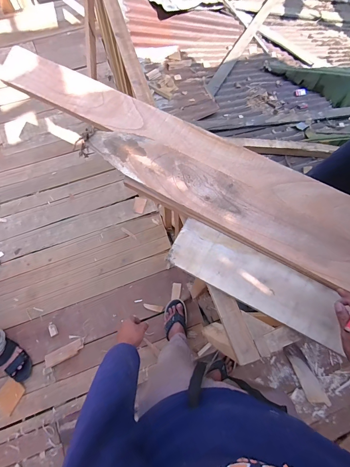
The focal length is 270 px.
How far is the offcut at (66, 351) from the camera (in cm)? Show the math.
Endpoints: (44, 363), (84, 343)
Real size ≈ 20.6 cm
Apparent size = sqrt((84 - 44)^2 + (363 - 343)^2) = 45 px
Distance = focal length * real size / apparent size = 270 * 20.6 / 45 = 123.6 cm
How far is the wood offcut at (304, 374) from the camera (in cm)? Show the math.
Endpoints: (292, 343), (327, 406)
Real size ≈ 33.7 cm
Apparent size = sqrt((327 - 292)^2 + (406 - 343)^2) = 72 px
Distance = focal length * real size / apparent size = 270 * 33.7 / 72 = 126.4 cm
